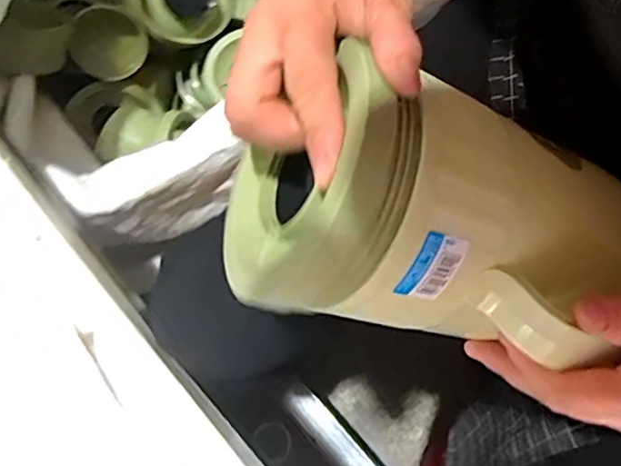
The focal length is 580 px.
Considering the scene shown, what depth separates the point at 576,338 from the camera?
0.881ft

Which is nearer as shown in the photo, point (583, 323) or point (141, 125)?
point (583, 323)

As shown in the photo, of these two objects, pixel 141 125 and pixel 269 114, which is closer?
pixel 269 114

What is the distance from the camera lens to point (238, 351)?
43.1 centimetres

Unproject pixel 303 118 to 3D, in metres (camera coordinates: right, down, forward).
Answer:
(-0.003, -0.048, 0.242)

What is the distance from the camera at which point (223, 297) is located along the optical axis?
401 mm

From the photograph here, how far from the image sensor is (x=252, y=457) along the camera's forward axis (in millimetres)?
432

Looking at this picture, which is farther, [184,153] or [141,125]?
[141,125]

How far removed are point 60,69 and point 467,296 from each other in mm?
720

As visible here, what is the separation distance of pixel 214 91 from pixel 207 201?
0.280m

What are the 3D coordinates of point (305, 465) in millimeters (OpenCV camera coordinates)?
(-1, 388, 1048)

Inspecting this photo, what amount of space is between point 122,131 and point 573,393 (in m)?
0.671

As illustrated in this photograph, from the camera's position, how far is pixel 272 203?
12.27 inches

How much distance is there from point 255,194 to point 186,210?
33.4 cm

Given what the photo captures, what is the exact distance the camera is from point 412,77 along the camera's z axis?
0.238 metres

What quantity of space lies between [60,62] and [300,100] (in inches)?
26.65

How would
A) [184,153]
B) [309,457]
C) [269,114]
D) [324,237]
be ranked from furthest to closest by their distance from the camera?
[309,457] > [184,153] > [269,114] > [324,237]

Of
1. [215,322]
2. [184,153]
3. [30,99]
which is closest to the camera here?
[215,322]

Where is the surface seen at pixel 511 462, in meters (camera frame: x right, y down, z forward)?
(0.144, 0.161, 0.418)

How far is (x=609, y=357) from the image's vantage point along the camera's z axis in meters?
0.267

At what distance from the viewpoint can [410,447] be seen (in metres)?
0.994

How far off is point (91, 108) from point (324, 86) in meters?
0.695

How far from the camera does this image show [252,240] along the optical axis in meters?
0.298
